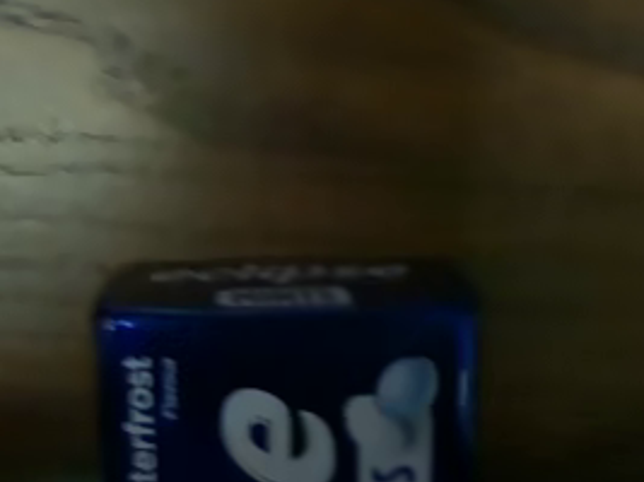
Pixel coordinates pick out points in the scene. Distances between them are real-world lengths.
The spot at pixel x=329, y=8 and the spot at pixel x=8, y=179 sit about 4.5 cm from each other.
Going straight from the spot at pixel x=225, y=75 to the spot at pixel x=59, y=97 covers 2.1 cm.
The vector from the spot at pixel x=331, y=425 to the spot at pixel x=519, y=143 has a length of 4.3 cm.
The range from the camera to the spot at pixel x=225, y=75 is 9.5 cm.
The camera sees the spot at pixel x=153, y=87 at a depth of 9.5 cm.
The spot at pixel x=331, y=425 lies at roughly 7.9 cm from the camera.
The spot at pixel x=519, y=143 lies at roughly 9.9 cm from the camera.
The camera is separated from the spot at pixel x=59, y=97 by 9.4 cm.
